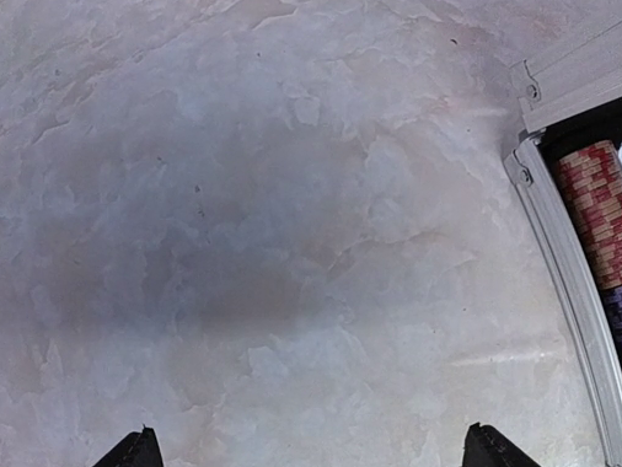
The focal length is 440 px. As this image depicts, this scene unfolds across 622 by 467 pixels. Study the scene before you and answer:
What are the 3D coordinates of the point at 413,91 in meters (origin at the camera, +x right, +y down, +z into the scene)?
(0.057, -0.078, 0.227)

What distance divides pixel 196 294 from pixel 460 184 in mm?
146

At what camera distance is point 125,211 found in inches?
8.49

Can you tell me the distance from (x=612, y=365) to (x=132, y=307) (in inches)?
9.48

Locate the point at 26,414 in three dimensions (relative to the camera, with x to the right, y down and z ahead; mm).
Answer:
(-161, 102, 195)

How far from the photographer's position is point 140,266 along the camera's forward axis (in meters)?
0.210

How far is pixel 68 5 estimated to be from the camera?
0.244 m

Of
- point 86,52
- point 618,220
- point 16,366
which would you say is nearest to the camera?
point 618,220

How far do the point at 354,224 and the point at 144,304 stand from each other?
11.3cm

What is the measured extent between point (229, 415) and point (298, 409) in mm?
34

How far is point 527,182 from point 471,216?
35mm

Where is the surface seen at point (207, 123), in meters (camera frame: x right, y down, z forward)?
(-0.056, -0.059, 0.224)

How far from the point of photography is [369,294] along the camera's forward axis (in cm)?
20.7

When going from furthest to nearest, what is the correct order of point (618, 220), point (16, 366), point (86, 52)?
point (86, 52) > point (16, 366) > point (618, 220)

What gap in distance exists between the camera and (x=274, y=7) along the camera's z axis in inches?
9.40

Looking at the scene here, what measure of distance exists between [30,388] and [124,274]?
0.298 feet

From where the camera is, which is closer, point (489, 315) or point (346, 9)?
point (489, 315)

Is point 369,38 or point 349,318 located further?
point 369,38

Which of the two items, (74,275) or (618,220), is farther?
(74,275)

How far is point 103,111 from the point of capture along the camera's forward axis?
0.745 ft

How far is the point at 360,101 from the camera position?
8.91 inches

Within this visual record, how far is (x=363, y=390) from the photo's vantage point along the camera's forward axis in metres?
0.199

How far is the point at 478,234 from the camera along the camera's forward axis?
212 mm
